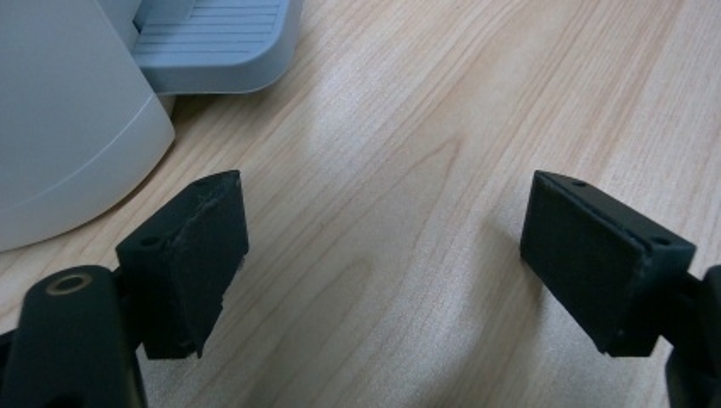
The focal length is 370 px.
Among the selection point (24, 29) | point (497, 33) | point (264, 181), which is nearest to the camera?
point (24, 29)

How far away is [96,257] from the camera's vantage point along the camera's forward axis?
0.102 meters

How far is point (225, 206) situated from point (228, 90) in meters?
0.035

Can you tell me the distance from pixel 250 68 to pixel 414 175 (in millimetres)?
55

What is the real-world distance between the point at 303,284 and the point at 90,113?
0.210 feet

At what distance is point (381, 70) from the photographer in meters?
0.131

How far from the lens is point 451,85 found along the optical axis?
0.420 feet

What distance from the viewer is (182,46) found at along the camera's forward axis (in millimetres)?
94

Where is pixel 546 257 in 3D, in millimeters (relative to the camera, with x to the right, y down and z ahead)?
(42, 12, 83)

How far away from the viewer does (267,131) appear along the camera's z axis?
11.9 cm

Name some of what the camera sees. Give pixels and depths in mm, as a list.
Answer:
- pedal [213,41]: 94 mm

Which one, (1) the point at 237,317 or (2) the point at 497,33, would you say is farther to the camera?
(2) the point at 497,33

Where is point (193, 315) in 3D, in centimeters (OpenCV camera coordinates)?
(-3.1, 2.0, 6.7)

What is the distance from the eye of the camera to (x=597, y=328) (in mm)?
68

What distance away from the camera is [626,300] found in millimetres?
61

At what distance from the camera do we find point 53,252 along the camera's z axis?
10.2 cm

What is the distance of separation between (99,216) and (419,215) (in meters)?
0.093

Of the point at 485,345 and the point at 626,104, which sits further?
the point at 626,104
